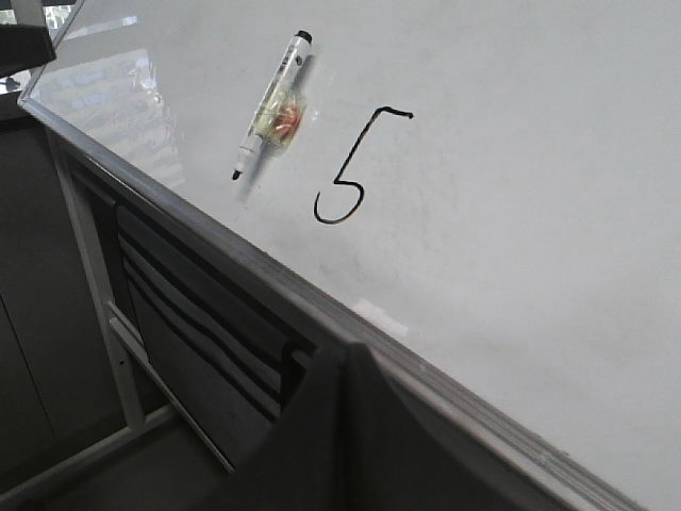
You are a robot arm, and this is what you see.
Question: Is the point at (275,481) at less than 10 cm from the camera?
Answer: yes

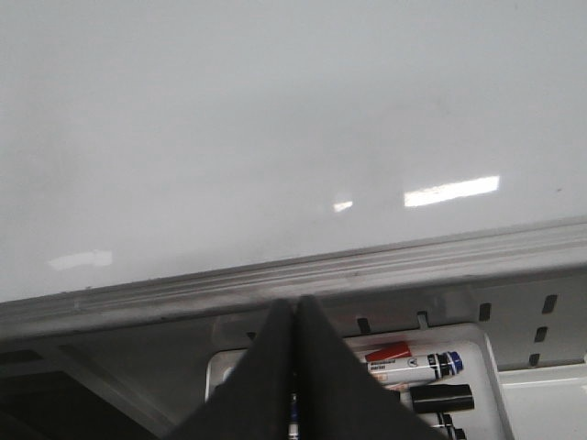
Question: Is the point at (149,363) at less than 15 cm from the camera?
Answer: no

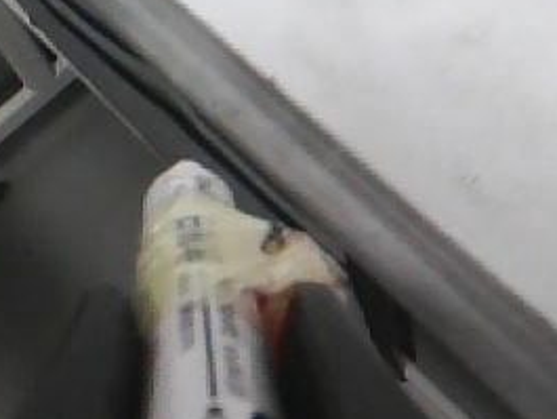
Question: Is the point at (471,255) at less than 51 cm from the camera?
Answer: yes

